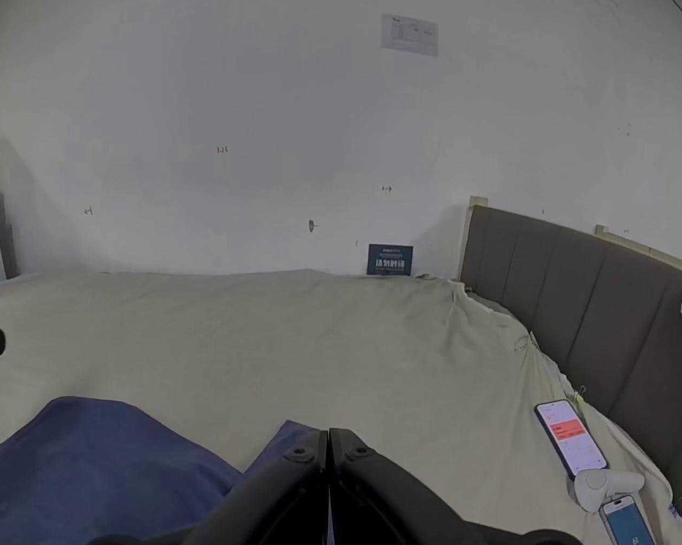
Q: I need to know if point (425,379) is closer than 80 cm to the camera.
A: Yes
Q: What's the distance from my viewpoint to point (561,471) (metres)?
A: Approx. 0.307 m
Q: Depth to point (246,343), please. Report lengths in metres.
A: Approx. 0.614 m
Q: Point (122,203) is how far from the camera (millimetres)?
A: Approx. 1022 mm
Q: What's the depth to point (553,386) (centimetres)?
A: Approx. 46.8 cm
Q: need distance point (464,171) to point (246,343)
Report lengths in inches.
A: Approx. 39.9 in
